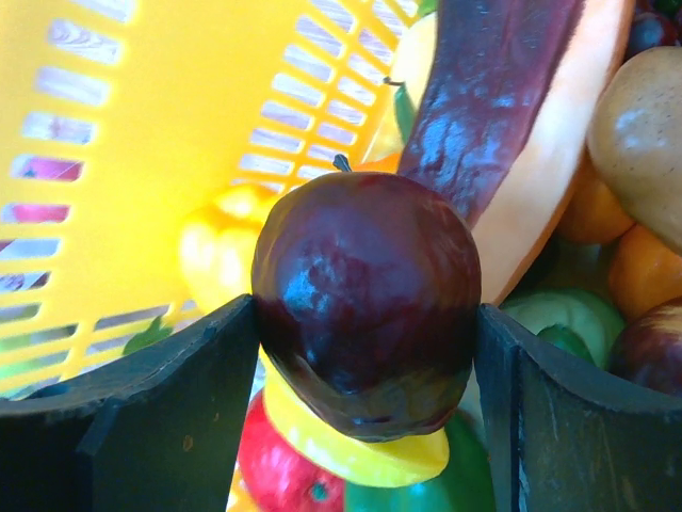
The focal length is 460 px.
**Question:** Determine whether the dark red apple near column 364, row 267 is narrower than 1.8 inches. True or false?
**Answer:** false

